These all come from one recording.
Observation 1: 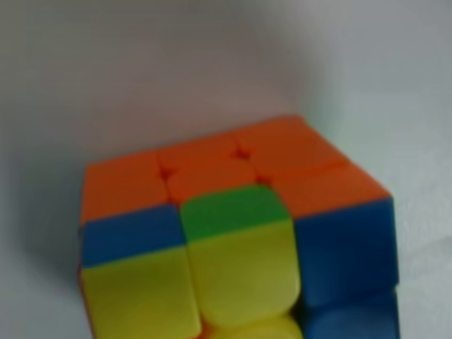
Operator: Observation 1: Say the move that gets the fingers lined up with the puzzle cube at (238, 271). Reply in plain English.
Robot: Roughly 0.1cm left and 1.4cm up.
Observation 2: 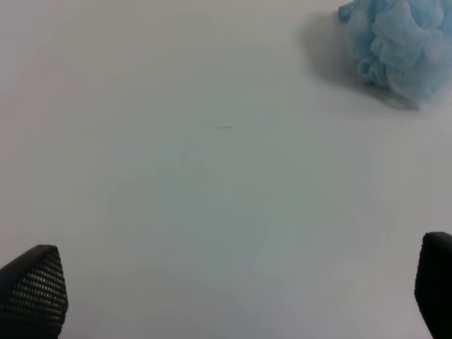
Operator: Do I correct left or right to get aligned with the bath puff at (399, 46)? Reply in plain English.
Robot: Right, that's it.
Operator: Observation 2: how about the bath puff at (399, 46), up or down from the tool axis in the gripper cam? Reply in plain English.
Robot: I'd say up.
